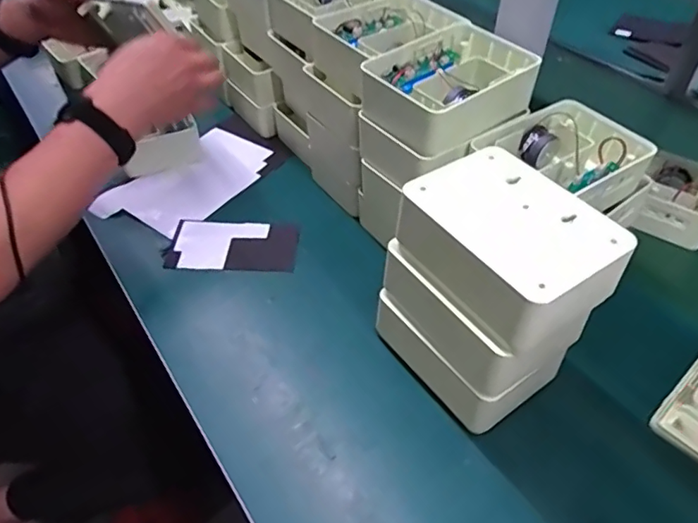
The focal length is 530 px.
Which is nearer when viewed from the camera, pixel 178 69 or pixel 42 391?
pixel 178 69

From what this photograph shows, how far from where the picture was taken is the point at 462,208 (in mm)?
389

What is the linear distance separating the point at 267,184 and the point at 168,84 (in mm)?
169

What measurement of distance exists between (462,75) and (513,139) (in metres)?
0.079

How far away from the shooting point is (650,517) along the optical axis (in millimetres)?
370

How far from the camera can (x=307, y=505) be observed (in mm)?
401

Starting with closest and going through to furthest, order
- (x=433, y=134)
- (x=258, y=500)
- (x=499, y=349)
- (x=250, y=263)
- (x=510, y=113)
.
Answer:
(x=499, y=349) → (x=258, y=500) → (x=433, y=134) → (x=510, y=113) → (x=250, y=263)

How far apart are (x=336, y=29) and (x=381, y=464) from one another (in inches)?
16.76

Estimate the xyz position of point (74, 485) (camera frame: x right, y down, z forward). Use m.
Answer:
(-0.394, 0.322, 0.763)

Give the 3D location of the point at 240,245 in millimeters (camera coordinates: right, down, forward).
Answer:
(-121, -18, 596)

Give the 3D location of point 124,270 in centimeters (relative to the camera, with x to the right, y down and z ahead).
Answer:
(-24.8, 1.0, 58.7)

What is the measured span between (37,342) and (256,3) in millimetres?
477

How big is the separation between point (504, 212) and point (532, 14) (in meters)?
0.241

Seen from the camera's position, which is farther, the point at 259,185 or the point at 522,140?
the point at 259,185

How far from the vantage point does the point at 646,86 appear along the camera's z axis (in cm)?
83.7

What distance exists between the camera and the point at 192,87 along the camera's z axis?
0.576 metres

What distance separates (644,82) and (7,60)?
947 mm

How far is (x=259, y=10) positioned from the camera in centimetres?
62.6

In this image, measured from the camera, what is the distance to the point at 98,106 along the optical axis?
504 millimetres

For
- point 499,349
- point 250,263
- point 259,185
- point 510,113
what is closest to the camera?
point 499,349

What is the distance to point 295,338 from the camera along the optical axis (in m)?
0.497

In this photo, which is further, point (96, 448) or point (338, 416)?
point (96, 448)

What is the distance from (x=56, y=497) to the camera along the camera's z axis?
76.1cm
